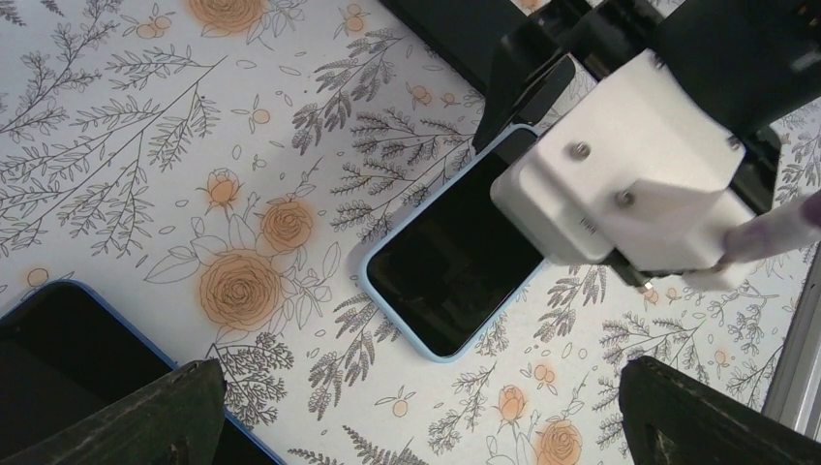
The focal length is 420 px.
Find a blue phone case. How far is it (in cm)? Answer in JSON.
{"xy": [89, 291], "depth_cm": 19.0}
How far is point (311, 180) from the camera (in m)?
0.238
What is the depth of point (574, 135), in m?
0.131
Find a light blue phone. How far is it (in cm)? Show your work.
Location: (451, 265)
Opposite edges: (434, 194), (521, 289)
Size in the image = √((521 - 434)² + (289 - 194)²) = 129 px
True size ≈ 7.5 cm
Depth = focal length × true size / size in the image = 420 × 7.5 / 129 = 24.4 cm
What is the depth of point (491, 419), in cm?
23.4
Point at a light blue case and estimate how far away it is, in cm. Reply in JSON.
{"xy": [375, 294], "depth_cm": 22.5}
